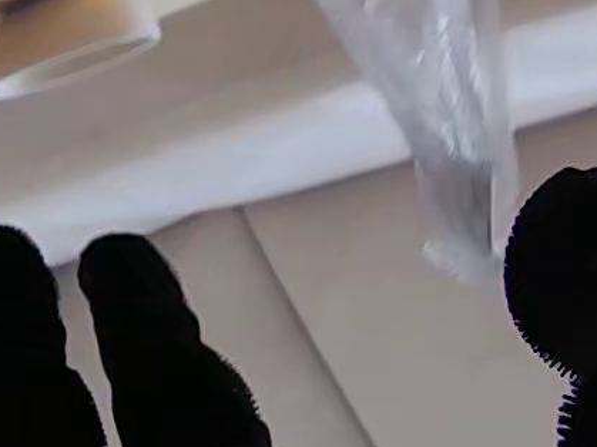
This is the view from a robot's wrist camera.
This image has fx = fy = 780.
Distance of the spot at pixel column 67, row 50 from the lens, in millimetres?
It's about 484 mm away.
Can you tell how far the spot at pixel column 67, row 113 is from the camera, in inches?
The depth is 19.6 in.
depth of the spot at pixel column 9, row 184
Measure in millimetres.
About 498 mm.
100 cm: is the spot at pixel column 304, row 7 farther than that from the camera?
No.
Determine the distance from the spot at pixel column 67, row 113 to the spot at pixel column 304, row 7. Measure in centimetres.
Looks like 16.8 cm.
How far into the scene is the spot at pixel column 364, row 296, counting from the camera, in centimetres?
Roughly 53.4 cm from the viewpoint.
